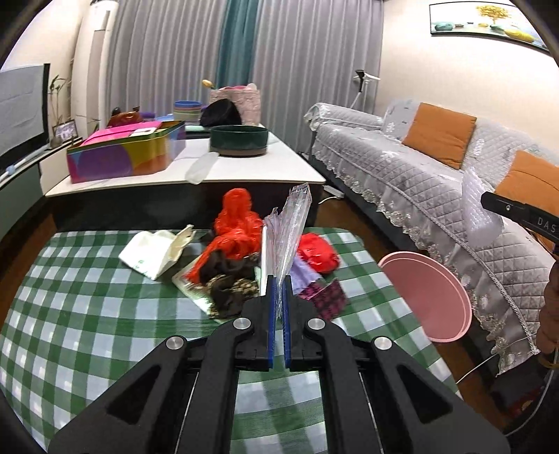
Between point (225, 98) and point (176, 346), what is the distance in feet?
2.660

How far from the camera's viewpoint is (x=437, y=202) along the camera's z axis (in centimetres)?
61.6

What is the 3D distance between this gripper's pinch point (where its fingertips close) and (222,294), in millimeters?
121

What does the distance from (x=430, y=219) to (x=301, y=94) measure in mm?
1867

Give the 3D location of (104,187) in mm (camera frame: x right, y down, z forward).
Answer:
(-312, -72, 285)

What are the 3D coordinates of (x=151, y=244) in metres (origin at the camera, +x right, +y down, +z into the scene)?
(-0.212, 0.028, 0.310)

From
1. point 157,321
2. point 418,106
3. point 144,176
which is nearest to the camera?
point 157,321

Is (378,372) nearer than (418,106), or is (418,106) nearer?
(378,372)

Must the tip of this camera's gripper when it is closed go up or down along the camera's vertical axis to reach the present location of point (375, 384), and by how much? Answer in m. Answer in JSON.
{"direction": "down", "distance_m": 0.019}

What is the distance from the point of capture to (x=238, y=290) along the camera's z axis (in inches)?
9.51

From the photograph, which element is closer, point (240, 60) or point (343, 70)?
point (240, 60)

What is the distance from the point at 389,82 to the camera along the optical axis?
66.23 inches

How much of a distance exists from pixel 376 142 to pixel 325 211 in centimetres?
50.8

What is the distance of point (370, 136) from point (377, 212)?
2.161ft

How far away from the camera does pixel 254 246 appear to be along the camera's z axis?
11.53 inches

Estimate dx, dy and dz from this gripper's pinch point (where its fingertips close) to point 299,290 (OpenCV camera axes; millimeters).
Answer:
(26, 46, 140)

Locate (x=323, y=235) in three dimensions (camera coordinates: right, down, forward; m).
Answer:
(0.086, 0.016, 0.413)

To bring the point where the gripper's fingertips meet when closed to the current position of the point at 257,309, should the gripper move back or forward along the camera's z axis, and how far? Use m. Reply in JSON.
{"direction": "back", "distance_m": 0.039}

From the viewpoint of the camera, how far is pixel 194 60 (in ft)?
4.801

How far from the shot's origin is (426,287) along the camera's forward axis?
44.4cm

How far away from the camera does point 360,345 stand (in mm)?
71

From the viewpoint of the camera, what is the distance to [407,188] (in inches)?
29.89

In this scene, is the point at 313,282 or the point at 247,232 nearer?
the point at 313,282

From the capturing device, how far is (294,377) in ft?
0.607

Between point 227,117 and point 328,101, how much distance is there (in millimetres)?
1803

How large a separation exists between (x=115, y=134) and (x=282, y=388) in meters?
0.533

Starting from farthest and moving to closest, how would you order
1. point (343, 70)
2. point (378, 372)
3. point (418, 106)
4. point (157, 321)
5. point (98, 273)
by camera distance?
point (343, 70) > point (418, 106) > point (98, 273) > point (157, 321) > point (378, 372)
